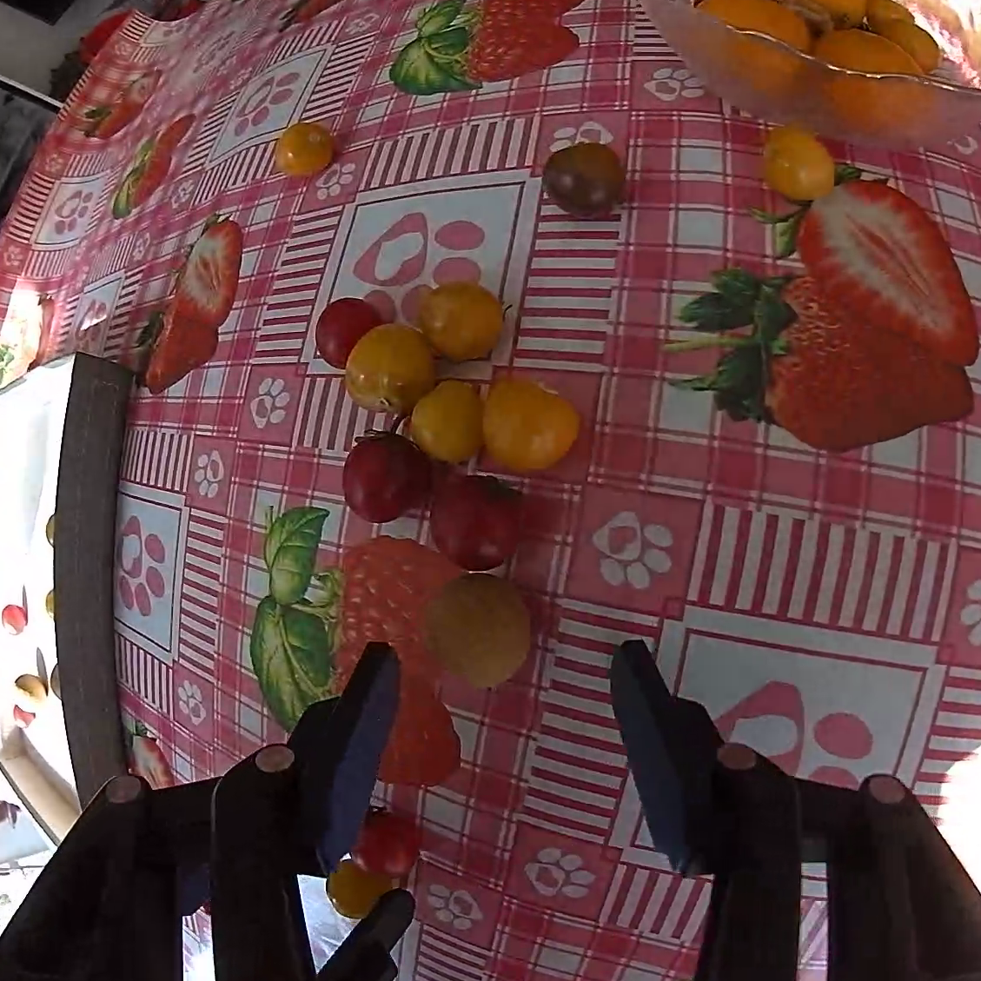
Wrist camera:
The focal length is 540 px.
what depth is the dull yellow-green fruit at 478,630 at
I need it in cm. Roughly 11.8 cm from the viewpoint.
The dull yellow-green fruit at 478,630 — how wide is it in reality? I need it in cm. 2.5 cm, roughly.
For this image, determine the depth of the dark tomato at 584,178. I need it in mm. Approximately 117 mm.
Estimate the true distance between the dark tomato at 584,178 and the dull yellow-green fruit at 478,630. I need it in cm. Estimated: 11.6 cm.
